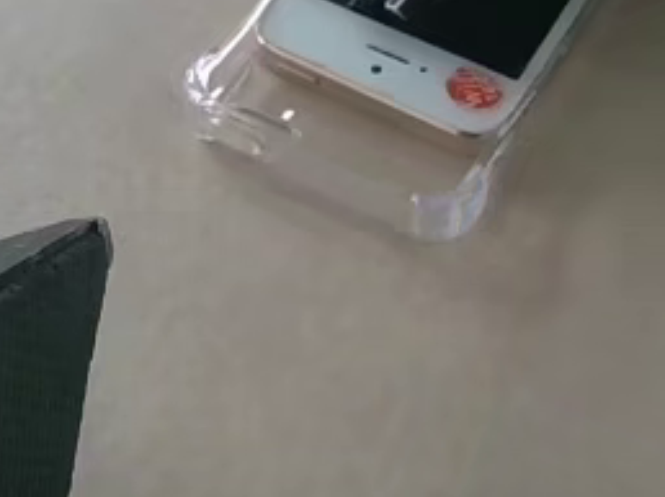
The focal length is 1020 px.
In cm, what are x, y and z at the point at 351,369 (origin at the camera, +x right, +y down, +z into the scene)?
(0.3, 1.9, 16.3)

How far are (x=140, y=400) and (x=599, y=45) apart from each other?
4.68 inches

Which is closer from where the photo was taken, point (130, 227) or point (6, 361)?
point (6, 361)

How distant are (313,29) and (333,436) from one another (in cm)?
8.0

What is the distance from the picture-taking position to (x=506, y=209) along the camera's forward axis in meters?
0.18

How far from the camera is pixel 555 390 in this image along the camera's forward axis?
16.1cm

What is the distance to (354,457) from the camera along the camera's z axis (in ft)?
0.51

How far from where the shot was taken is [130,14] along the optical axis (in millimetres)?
211

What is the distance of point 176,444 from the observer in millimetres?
155

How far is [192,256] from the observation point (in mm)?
176

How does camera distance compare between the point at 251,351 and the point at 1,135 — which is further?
the point at 1,135

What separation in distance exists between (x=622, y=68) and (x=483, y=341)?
0.242 ft

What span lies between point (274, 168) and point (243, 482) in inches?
2.39

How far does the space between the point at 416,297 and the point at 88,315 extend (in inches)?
3.17

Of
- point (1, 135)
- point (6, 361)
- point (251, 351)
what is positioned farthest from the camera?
point (1, 135)

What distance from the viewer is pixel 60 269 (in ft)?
0.30

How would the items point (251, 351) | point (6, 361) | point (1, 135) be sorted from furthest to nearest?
point (1, 135)
point (251, 351)
point (6, 361)

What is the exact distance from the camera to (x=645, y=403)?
15.9 centimetres

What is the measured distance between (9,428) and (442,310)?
0.329ft

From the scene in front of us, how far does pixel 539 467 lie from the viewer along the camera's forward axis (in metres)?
0.15

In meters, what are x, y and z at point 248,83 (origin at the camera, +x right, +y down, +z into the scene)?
(-0.016, -0.033, 0.199)

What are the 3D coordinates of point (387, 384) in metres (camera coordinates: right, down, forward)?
(0.009, 0.021, 0.161)

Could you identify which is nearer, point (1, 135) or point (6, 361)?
point (6, 361)
